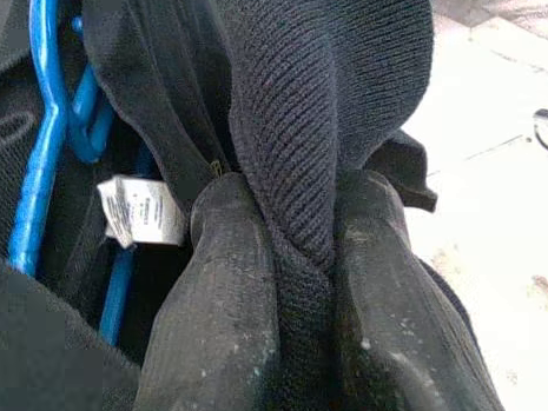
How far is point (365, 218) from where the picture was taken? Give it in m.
0.074 m
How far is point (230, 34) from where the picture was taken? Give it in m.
0.078 m
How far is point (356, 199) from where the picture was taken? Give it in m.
0.079 m
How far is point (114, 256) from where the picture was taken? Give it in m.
0.146 m
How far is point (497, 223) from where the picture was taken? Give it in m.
0.876 m
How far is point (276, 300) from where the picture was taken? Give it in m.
0.062 m
